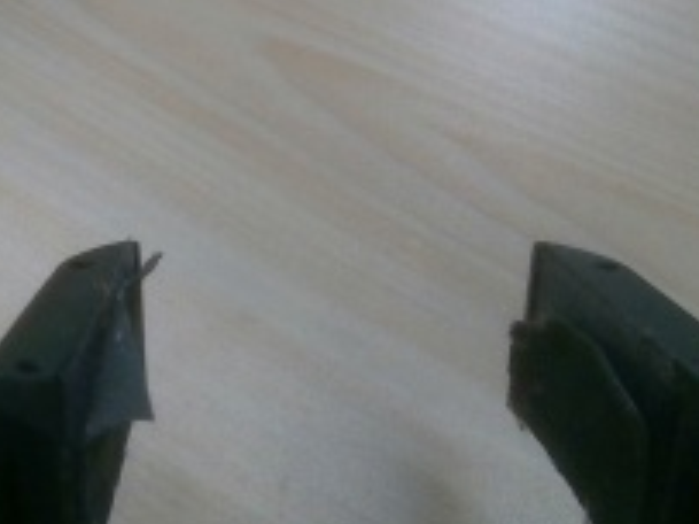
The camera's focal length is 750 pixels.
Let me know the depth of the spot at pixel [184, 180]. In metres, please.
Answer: 0.153 metres
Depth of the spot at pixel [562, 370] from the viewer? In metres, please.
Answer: 0.090 metres
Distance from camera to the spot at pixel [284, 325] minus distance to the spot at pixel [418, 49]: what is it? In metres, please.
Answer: -0.035 metres
